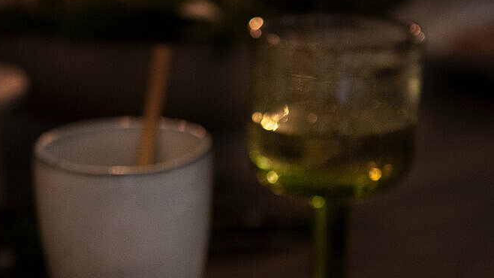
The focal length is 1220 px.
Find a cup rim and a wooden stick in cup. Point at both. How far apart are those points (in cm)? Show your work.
Cup rim: pixel (118, 168), depth ≈ 56.4 cm
Wooden stick in cup: pixel (154, 103), depth ≈ 61.3 cm
Difference in the image plane ≈ 3.9 cm
Depth difference = 61.3 − 56.4 = 4.9 cm
Straight-line distance = √(difference in the image plane² + depth difference²) = √(3.9² + 4.9²) = 6.3 cm
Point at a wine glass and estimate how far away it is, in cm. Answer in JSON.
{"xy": [335, 118], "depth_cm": 58.3}
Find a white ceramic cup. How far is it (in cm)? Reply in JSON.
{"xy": [123, 220], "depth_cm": 56.0}
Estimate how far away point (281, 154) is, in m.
0.599
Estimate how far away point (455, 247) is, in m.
0.722
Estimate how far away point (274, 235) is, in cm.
72.9
